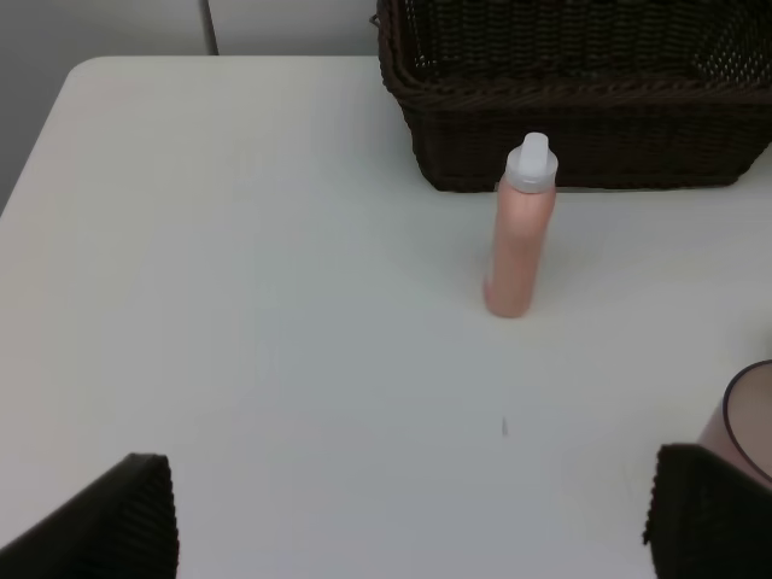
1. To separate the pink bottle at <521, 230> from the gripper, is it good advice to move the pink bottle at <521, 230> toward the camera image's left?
No
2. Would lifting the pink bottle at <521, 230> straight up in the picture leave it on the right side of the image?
Yes
